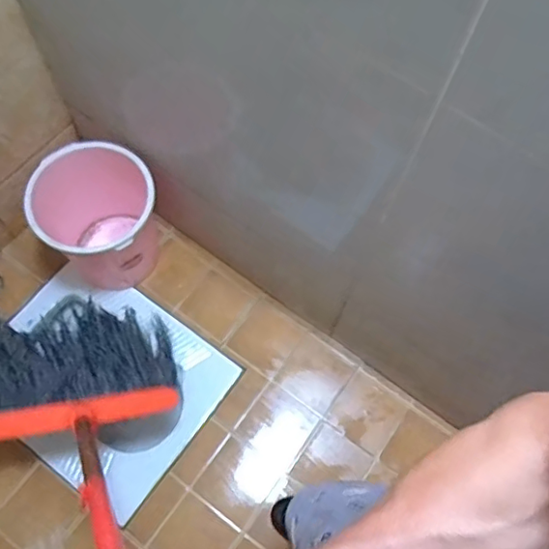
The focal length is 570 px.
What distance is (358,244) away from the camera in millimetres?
957

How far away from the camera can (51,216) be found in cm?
135.6

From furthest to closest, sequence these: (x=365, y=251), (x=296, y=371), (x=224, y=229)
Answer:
(x=296, y=371)
(x=224, y=229)
(x=365, y=251)

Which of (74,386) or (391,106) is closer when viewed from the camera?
(391,106)

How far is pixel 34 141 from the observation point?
1301 mm

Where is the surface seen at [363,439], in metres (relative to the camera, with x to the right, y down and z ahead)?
(0.205, 0.378, 1.304)

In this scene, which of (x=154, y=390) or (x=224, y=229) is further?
(x=224, y=229)

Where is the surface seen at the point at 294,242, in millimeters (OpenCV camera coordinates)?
(38, -62, 1089)

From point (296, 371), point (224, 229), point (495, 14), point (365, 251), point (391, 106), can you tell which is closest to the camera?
point (495, 14)

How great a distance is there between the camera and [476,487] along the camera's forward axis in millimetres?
353

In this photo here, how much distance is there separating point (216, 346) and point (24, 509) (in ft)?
1.75

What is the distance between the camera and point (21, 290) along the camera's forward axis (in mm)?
1428

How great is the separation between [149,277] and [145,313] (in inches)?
4.71

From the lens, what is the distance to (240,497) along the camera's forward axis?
4.158 ft

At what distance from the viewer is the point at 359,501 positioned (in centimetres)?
62.3

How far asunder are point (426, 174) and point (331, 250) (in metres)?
0.32

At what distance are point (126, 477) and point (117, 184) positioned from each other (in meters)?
0.69

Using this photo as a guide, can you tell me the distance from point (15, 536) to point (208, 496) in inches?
16.01

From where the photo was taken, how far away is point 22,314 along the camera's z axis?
134.6 centimetres

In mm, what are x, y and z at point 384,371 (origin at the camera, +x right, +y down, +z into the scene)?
(263, 232, 1356)

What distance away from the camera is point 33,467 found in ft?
4.18

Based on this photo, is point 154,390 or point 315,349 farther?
point 315,349

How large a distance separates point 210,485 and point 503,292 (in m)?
0.78
